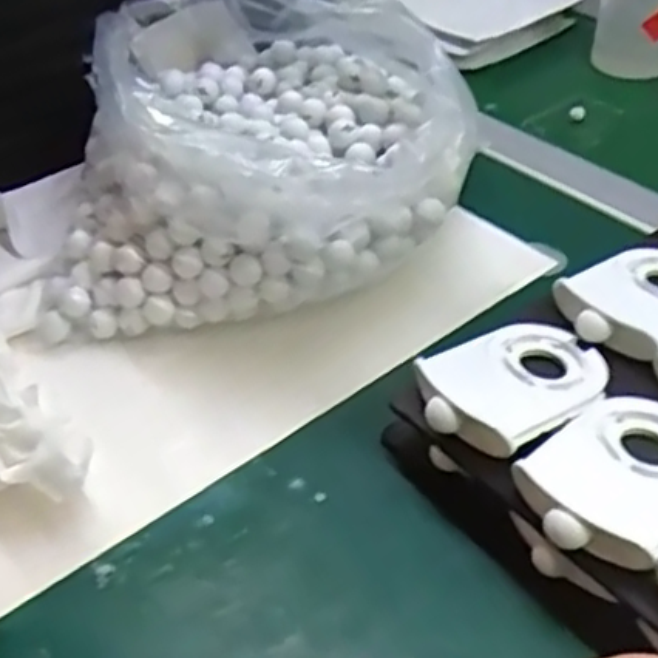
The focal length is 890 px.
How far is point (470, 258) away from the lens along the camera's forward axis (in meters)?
0.502

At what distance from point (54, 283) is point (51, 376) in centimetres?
5.7

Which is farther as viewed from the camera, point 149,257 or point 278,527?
point 149,257

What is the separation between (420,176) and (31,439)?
0.679 feet

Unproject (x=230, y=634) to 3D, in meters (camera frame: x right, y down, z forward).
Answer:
(-0.038, 0.117, 0.348)

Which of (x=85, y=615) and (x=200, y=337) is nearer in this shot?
(x=85, y=615)

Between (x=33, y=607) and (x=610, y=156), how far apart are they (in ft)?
1.983

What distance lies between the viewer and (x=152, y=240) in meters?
0.446

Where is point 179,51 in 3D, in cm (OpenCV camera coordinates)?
(-10.2, -19.0, 59.3)

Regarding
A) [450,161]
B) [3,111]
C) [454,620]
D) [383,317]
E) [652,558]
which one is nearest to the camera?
[652,558]

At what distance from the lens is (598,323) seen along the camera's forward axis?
1.364 feet

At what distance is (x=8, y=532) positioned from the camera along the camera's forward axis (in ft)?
1.247

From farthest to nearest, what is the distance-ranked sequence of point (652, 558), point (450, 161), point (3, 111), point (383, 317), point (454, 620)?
1. point (3, 111)
2. point (383, 317)
3. point (450, 161)
4. point (454, 620)
5. point (652, 558)

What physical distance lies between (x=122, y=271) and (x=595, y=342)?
0.770ft

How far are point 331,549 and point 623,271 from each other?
20.4 cm

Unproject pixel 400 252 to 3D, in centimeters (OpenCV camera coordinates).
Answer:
(3.7, -4.0, 46.7)

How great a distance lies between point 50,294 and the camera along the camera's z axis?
0.460 m

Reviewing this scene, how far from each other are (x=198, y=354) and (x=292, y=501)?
100mm

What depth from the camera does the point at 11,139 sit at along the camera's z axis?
1.814 feet

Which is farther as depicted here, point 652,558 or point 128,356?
point 128,356

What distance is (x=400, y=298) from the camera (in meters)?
0.480

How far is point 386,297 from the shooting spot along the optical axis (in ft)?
1.574

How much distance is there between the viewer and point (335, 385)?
44.6cm
